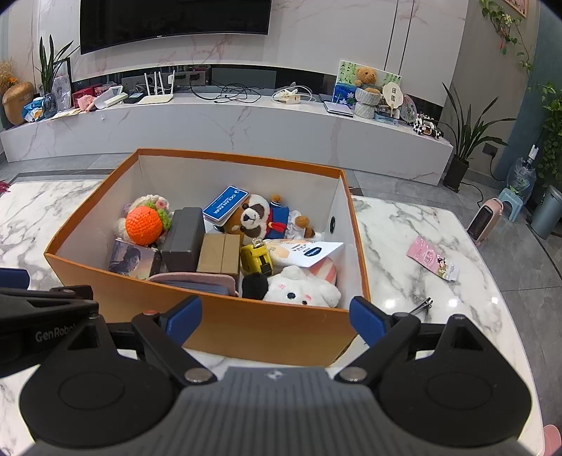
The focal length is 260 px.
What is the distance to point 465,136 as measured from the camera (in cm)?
128.6

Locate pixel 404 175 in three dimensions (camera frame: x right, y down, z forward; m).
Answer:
(0.778, -0.371, 1.451)

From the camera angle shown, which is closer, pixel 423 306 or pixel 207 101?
pixel 423 306

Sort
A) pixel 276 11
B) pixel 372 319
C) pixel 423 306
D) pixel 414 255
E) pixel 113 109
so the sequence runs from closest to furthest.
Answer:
1. pixel 372 319
2. pixel 423 306
3. pixel 414 255
4. pixel 276 11
5. pixel 113 109

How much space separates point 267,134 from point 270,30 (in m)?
0.62

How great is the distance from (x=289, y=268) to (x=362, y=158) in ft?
4.35

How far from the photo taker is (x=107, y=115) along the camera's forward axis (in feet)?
3.88

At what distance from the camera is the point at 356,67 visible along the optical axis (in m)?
1.22

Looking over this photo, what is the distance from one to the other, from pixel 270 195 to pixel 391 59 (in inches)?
57.08

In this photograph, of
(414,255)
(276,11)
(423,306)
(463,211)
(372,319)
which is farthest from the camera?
(463,211)

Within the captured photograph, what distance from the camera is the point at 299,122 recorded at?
1276 mm

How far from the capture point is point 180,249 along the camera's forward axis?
0.25 meters

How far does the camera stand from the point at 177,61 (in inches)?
48.15

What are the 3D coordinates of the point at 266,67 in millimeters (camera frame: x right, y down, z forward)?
(-62, -993, 1318)

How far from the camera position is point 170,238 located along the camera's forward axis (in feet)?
0.86

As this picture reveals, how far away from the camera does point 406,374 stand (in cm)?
5.4

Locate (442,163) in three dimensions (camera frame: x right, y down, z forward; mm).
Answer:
(1030, -455, 1365)

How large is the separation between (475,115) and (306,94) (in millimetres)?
1231

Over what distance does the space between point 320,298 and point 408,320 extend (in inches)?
6.32

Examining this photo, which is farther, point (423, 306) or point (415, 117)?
point (415, 117)

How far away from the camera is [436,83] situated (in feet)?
4.04

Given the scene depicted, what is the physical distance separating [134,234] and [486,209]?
1.39 metres

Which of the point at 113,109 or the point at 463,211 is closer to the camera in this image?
the point at 113,109
